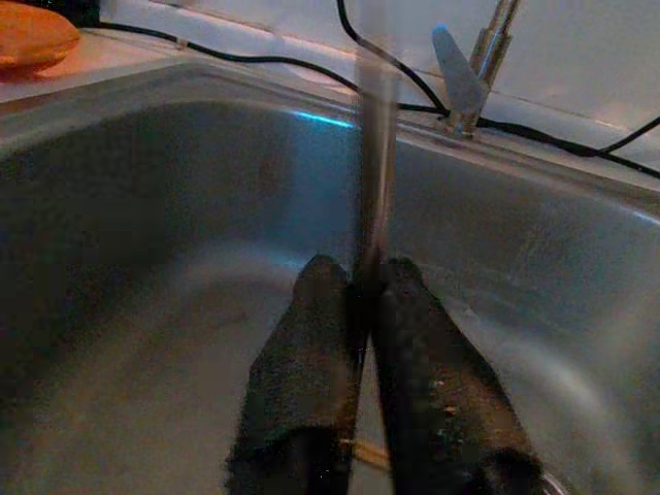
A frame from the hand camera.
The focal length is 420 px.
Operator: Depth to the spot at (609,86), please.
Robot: Approximately 15.0 inches.
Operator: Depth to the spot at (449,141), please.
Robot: Approximately 13.9 inches.
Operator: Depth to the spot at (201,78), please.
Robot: Approximately 14.0 inches.
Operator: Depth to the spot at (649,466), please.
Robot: Approximately 11.8 inches.
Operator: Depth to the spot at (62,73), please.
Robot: Approximately 11.6 inches.
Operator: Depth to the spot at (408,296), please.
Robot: Approximately 3.1 inches.
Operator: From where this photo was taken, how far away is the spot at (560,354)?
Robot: It's 14.6 inches away.
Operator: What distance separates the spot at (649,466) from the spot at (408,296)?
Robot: About 13.7 inches.
